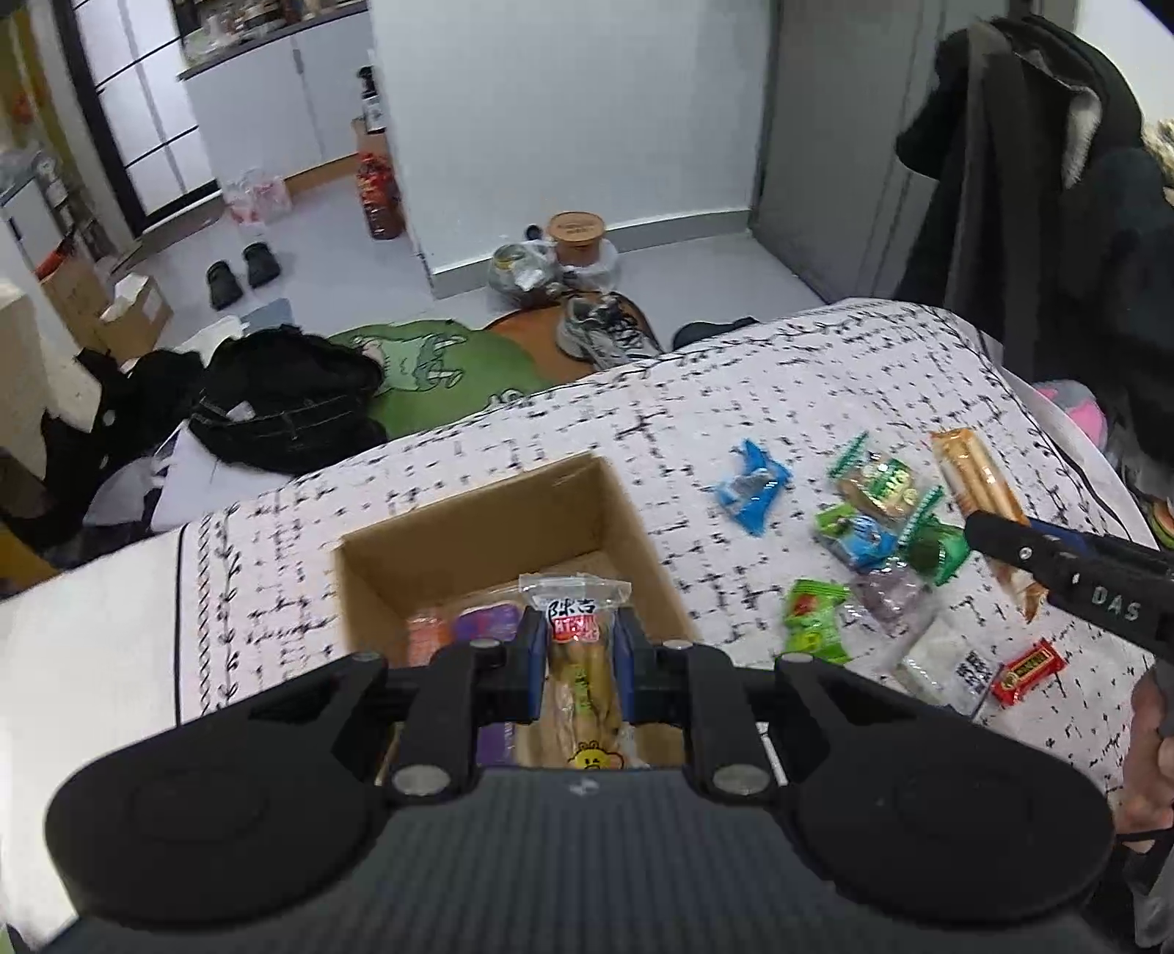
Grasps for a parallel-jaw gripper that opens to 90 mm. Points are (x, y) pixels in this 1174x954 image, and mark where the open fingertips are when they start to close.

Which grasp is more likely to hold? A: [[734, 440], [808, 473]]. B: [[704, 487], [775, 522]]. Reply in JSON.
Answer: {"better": "B", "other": "slips"}

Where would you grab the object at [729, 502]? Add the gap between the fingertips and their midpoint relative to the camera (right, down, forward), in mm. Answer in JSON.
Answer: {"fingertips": [[722, 459], [795, 498]], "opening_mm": 61, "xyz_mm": [127, -8, 375]}

